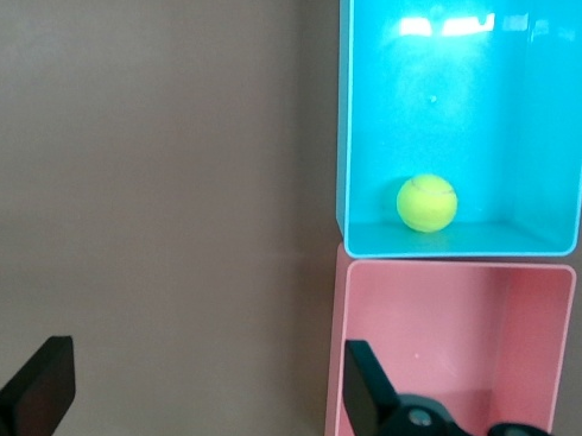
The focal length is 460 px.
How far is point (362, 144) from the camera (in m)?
0.56
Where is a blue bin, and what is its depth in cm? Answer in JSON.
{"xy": [470, 23], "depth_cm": 53.3}
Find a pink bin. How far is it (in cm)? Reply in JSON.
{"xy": [468, 335], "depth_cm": 59.7}
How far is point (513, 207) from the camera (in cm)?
56.3
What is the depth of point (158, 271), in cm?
59.1
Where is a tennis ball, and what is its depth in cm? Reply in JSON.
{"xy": [425, 203], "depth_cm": 51.2}
